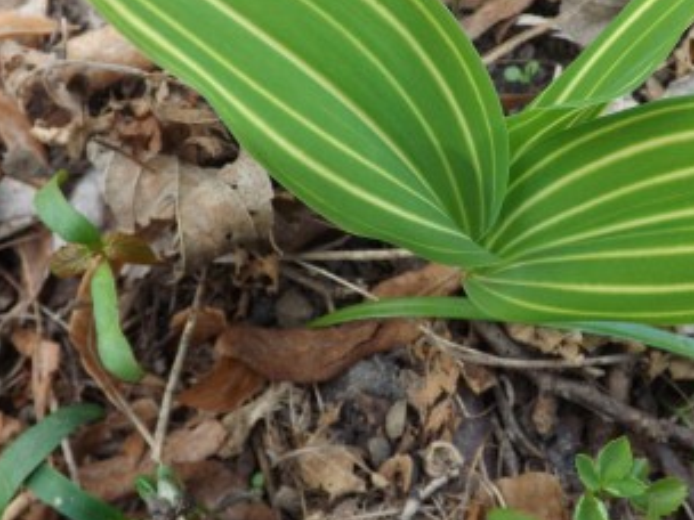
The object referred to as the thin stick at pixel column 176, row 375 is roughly 4.9cm long.
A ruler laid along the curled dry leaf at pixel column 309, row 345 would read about 7.8cm.
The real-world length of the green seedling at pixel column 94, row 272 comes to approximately 5.4cm.
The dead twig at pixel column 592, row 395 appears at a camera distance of 33.4cm.
